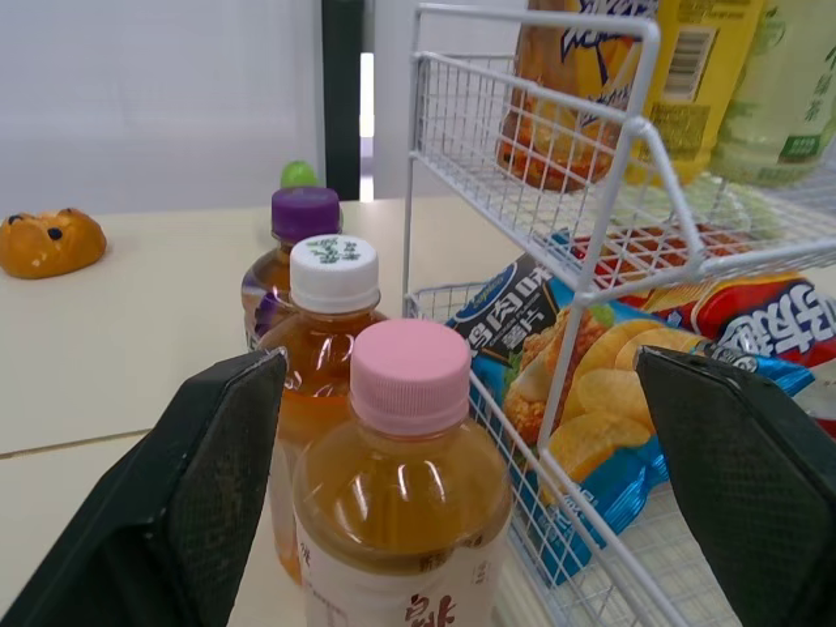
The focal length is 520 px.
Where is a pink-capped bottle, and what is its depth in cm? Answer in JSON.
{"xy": [406, 495], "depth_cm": 12.5}
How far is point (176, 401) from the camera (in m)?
0.072
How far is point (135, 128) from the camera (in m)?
0.680
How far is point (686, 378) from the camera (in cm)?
8.5
